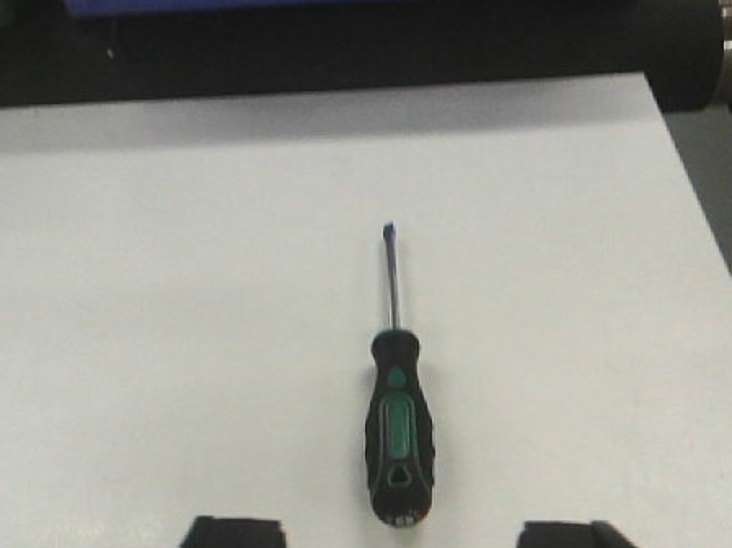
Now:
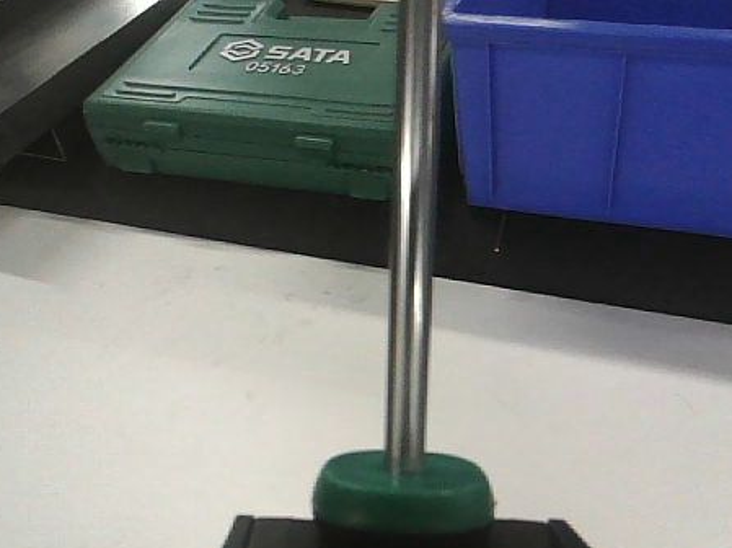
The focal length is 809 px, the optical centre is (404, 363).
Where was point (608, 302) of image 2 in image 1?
[255, 91]
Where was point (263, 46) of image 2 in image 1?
out of view
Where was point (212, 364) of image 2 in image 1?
out of view
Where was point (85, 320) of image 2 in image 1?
out of view
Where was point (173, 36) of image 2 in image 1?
out of view
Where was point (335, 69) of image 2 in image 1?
out of view
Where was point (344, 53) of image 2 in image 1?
out of view
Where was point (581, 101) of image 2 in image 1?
out of view
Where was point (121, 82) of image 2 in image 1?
out of view
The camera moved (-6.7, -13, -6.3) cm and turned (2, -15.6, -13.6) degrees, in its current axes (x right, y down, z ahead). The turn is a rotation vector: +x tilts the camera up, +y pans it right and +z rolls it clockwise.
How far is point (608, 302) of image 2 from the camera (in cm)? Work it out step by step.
In image 1: (255, 91)
Lens distortion: small
Corrected for the turn = (255, 91) rotated by (-2, 15.6, 13.6) degrees = (539, 122)
Disparity in y = 122 − 302 = -180 px
Pixels from centre = 122 − 363 = -241 px
Depth = (focal length × move down − pixels from centre × move ahead) / disparity = (809 × (-13) − (-241) × (-6.3)) / (-180) = (-10517 − 1518.3) / (-180) = -12035.3 / (-180) = 66.9 cm
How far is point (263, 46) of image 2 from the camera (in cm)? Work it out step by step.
In image 1: out of view, so can't triangulate
Estimated depth ≈ 81.4 cm
